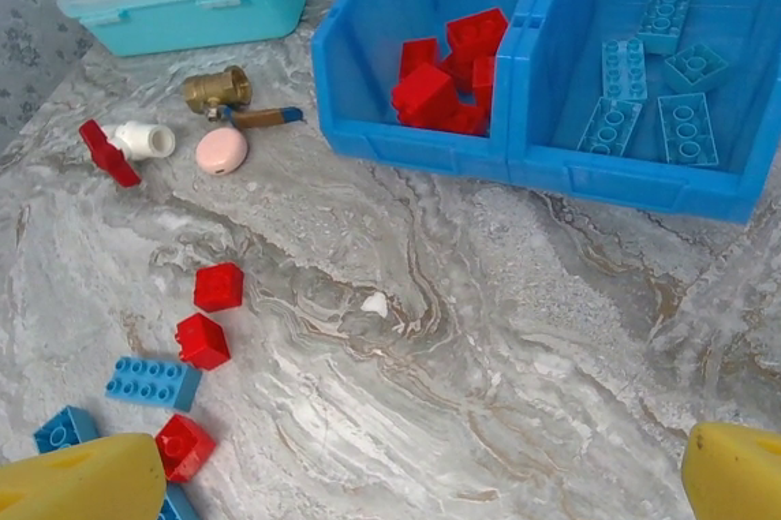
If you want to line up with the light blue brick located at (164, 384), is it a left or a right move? My answer: left.
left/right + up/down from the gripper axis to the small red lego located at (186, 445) Go 15.5cm left and 19.7cm down.
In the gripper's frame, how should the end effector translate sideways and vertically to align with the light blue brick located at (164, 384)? You'd move 18.5cm left and 18.1cm down.
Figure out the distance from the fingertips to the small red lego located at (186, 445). Around 31.9cm, I'd say.
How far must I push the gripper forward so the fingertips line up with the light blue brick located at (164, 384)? 24.1cm in the pointing direction.
